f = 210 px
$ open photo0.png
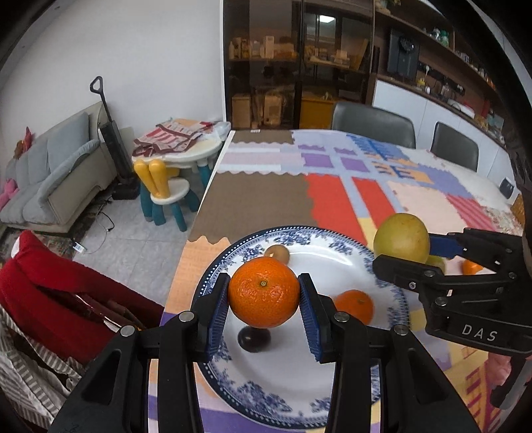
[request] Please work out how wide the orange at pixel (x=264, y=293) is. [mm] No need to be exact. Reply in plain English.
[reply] Best guess: 36 mm.
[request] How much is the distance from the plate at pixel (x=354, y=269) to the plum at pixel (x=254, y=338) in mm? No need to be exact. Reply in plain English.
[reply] It comes to 135 mm.
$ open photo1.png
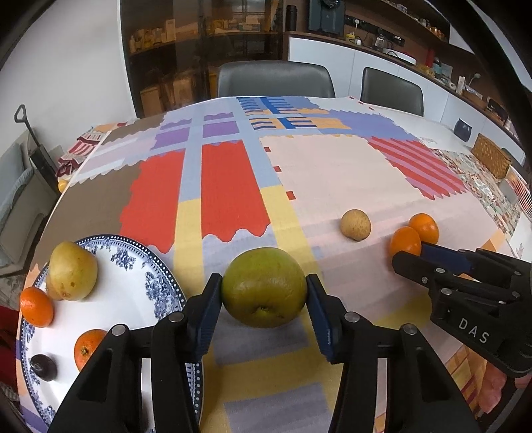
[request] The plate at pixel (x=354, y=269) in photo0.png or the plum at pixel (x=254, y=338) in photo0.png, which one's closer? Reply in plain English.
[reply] The plum is the nearer one.
